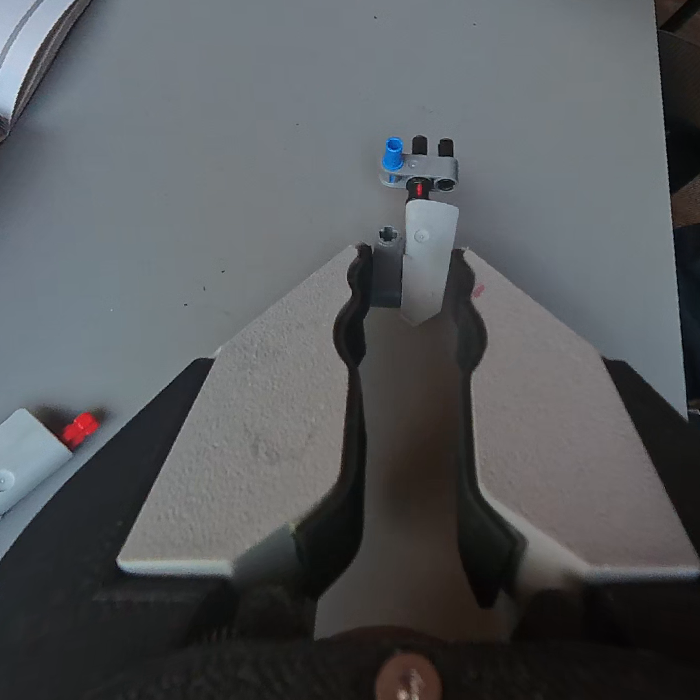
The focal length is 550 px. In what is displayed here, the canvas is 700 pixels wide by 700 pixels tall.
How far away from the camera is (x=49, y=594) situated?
68mm

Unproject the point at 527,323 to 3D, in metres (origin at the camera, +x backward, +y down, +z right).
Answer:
(-0.100, -0.006, 0.034)

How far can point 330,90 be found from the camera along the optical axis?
0.189 metres

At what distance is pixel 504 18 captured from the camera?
23.2 cm

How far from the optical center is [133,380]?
145 mm

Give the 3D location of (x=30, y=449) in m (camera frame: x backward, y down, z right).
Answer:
(-0.129, 0.020, -0.066)

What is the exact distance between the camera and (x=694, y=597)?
2.34 inches

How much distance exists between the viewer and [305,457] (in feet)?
0.262

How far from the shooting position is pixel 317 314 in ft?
0.351

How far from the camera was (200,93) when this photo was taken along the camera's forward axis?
0.174 m

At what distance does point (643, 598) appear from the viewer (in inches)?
2.37

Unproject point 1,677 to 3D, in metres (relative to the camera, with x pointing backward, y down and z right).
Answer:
(-0.062, 0.031, -0.033)
